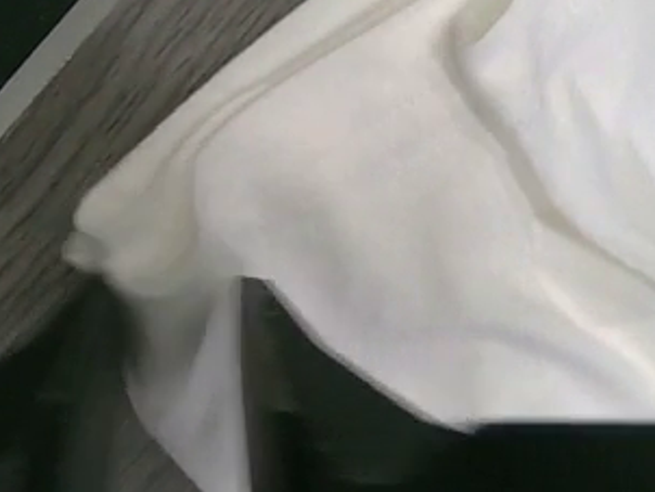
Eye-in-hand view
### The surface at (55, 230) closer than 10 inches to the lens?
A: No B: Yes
B

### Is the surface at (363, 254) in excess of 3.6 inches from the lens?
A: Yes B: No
A

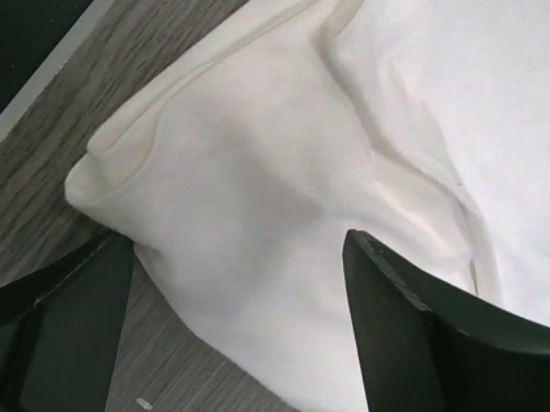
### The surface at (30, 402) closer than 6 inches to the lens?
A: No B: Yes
B

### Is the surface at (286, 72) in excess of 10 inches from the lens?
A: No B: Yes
A

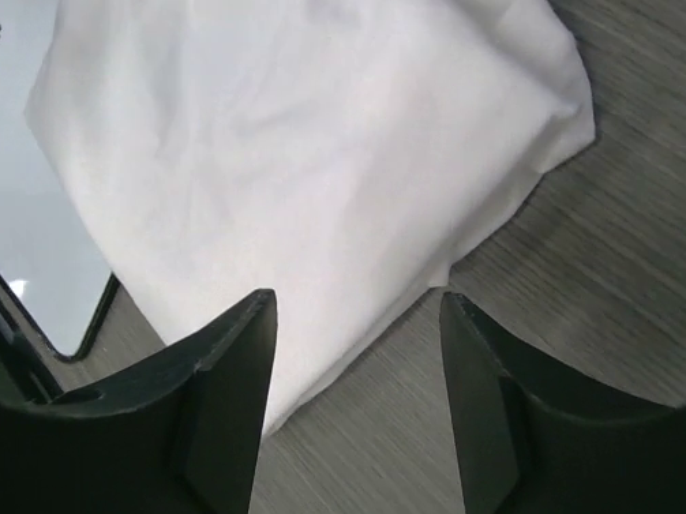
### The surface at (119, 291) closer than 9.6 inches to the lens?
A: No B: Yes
A

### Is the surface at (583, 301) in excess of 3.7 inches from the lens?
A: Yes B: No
A

